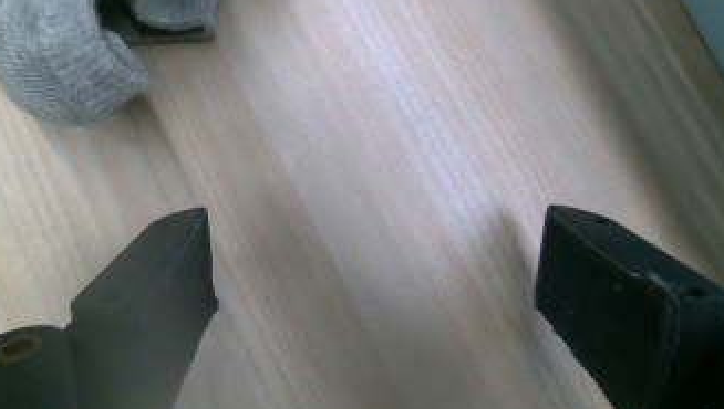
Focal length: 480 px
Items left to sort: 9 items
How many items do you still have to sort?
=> I still have 9 items to sort.
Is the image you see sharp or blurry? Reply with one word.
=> Blurry
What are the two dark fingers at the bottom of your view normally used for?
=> Gripping and holding objects
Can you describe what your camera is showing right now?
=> My two dark gripper fingers are open above a light wood-grain surface, with some grey knitted fabric at the upper left.
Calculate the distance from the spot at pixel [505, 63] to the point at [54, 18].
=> 9.9 cm.
